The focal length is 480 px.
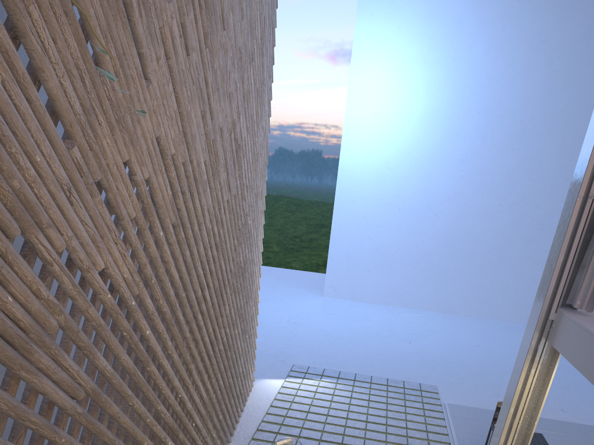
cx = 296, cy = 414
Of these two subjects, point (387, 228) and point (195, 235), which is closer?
point (195, 235)

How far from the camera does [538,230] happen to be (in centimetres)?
764

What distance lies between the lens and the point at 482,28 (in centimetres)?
672

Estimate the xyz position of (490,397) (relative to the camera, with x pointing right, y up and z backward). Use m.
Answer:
(2.02, 0.17, -4.98)

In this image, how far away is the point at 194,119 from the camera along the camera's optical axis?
70.6 inches

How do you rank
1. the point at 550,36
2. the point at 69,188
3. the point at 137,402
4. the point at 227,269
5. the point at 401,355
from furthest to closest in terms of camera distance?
the point at 550,36 > the point at 401,355 > the point at 227,269 > the point at 137,402 > the point at 69,188

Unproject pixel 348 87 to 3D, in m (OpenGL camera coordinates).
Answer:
(0.79, 4.99, -7.29)

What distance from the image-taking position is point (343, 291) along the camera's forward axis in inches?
337

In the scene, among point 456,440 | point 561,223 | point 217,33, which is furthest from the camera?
point 456,440

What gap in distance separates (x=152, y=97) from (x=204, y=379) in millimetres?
1347

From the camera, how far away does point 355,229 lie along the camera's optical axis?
8.11 metres

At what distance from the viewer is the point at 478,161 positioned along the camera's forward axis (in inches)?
291

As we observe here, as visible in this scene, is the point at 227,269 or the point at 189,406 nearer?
the point at 189,406

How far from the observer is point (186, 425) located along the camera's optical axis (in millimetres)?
2231

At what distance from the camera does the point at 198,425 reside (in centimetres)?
247

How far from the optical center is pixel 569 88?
22.4 feet

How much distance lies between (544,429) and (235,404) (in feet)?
9.24

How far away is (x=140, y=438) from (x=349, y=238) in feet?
24.3

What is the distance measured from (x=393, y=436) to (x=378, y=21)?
21.6ft

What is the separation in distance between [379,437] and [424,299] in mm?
5227

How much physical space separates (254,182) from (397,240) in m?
5.27

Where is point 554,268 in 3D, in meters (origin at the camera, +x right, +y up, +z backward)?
(1.20, 0.68, -2.22)

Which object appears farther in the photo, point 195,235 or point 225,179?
point 225,179
